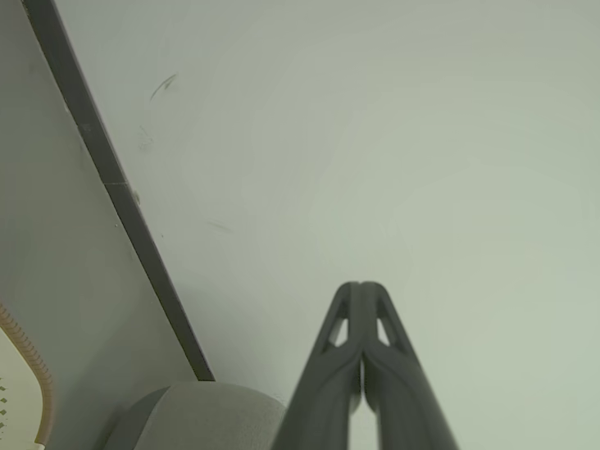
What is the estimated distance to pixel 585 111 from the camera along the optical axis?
599mm

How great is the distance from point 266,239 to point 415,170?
0.33 meters

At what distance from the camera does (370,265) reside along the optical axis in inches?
32.05

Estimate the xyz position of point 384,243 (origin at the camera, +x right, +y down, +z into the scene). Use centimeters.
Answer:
(17.1, 3.6, 79.4)

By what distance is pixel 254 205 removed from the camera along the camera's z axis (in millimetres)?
814

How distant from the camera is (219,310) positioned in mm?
948

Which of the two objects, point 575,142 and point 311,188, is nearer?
point 575,142

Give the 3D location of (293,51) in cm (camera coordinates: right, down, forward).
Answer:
(-0.6, -28.1, 68.3)

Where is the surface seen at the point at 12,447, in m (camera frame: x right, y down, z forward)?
(-0.293, 0.227, 0.422)

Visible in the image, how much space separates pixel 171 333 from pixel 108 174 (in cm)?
39.9

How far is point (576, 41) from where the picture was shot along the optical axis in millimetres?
570

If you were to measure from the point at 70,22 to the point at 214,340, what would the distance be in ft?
2.25

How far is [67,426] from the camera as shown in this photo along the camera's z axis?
74.5 centimetres

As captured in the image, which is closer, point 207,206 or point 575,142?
point 575,142

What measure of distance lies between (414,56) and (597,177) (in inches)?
14.40

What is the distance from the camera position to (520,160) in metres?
0.65

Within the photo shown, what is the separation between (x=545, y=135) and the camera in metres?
0.63

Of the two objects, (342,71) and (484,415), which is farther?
(484,415)

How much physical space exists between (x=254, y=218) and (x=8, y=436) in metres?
0.51

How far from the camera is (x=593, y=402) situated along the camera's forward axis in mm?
794

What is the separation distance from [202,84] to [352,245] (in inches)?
15.54
